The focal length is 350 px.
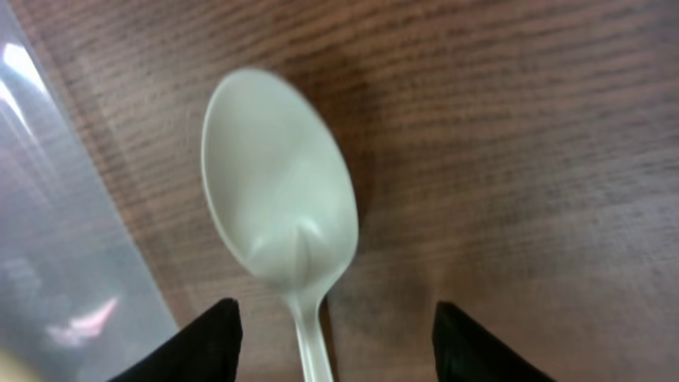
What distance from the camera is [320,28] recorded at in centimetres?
7.8

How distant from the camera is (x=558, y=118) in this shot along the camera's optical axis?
79 mm

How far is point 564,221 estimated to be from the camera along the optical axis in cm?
8.8

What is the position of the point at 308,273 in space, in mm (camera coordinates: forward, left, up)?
(98, 8, -24)

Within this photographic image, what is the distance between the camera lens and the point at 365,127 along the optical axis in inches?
3.37

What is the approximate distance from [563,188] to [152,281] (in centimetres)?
12.7

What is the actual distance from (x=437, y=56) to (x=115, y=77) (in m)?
0.082

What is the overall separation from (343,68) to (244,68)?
0.079ft

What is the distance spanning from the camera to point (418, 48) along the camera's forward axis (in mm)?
77

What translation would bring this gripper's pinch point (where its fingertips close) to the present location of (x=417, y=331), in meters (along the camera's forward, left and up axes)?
(0.014, -0.026, -0.010)

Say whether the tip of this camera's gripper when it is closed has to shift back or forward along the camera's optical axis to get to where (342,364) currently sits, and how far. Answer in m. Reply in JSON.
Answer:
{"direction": "forward", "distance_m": 0.024}

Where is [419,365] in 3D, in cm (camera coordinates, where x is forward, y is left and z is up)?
(11.4, -2.8, -5.9)

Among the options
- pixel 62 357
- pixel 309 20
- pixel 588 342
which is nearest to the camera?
pixel 309 20

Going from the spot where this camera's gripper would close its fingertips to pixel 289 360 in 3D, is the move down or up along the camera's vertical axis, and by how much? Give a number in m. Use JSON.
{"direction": "down", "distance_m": 0.026}

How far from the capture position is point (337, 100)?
8.4 centimetres

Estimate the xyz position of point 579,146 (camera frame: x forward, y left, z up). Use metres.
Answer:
(0.080, -0.057, 0.010)

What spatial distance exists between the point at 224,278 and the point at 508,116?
9.4 centimetres

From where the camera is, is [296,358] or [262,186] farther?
[296,358]

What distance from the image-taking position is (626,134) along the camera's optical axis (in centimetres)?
7.8

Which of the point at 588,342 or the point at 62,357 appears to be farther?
the point at 62,357

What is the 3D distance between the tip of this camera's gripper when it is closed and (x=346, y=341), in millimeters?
25

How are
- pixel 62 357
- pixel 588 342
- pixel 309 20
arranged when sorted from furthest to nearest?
pixel 62 357, pixel 588 342, pixel 309 20

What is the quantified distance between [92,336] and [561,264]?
16.4cm

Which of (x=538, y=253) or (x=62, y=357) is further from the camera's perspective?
(x=62, y=357)

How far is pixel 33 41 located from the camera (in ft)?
0.291

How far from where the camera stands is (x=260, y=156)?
8.8 centimetres

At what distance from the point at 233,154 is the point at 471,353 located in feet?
0.232
